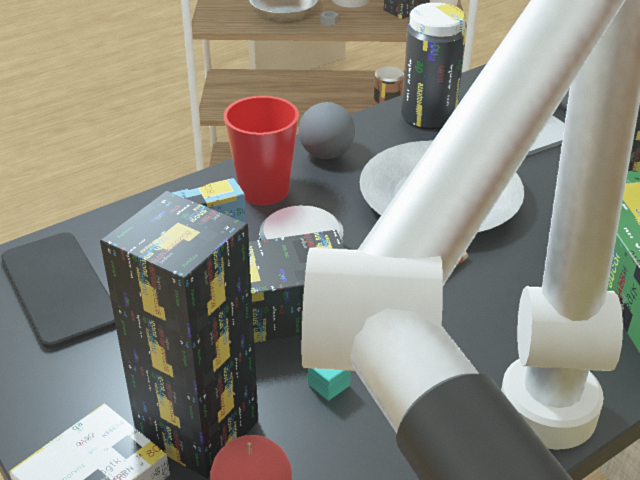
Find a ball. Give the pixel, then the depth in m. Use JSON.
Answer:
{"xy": [326, 130], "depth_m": 1.027}

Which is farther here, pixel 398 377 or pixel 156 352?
pixel 156 352

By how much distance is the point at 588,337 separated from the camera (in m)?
0.674

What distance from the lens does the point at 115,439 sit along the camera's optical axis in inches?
27.87

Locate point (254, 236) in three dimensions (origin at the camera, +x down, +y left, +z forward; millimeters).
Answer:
(-4, 70, 956)

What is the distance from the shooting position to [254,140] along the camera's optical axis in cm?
93.6

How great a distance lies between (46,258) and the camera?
0.912 meters

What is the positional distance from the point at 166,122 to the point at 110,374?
6.680ft

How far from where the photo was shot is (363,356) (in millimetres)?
433

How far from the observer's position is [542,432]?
2.376 feet

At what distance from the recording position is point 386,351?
16.64 inches

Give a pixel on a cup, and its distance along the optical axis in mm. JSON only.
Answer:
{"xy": [262, 150], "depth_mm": 945}

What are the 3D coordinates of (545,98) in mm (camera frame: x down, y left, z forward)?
(-79, -126, 504)

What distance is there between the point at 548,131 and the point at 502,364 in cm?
40.7

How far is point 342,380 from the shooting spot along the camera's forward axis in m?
0.776

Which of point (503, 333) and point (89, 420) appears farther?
point (503, 333)

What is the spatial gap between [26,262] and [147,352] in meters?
0.307

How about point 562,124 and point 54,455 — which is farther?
point 562,124

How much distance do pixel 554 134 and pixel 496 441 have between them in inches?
31.21
